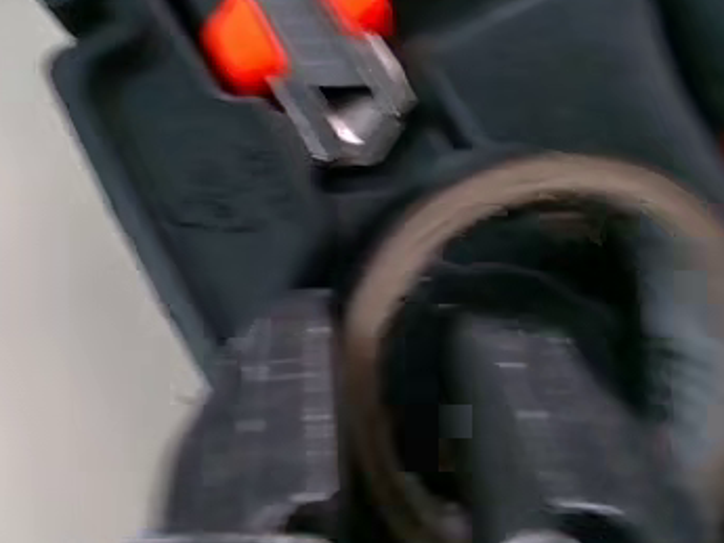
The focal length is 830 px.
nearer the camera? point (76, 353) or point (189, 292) Point (189, 292)
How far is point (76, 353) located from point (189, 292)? Approximately 38 millimetres
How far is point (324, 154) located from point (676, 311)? Approximately 52 millimetres
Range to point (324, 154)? Approximately 119 millimetres
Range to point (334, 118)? Approximately 122 millimetres
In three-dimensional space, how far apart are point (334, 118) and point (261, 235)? Approximately 22 millimetres
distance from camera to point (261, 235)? Approximately 113 millimetres
